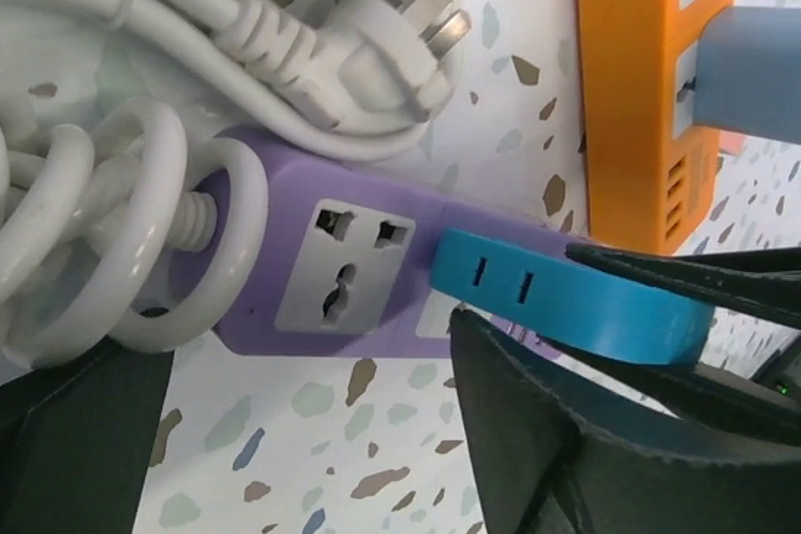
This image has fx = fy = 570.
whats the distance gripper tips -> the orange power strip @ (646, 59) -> approx. 14.4 centimetres
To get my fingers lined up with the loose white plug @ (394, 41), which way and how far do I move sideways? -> 1.9 centimetres right
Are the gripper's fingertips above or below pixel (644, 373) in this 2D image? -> above
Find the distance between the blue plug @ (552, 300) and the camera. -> approx. 12.3 centimetres
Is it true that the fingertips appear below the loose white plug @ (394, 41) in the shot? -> yes
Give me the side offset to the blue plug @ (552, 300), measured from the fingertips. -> 5.4 centimetres right
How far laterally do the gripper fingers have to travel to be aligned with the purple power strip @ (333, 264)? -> 0.6 centimetres right
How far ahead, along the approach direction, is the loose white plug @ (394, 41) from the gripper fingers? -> approx. 2.8 centimetres
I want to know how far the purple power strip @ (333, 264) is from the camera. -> approx. 13.3 centimetres
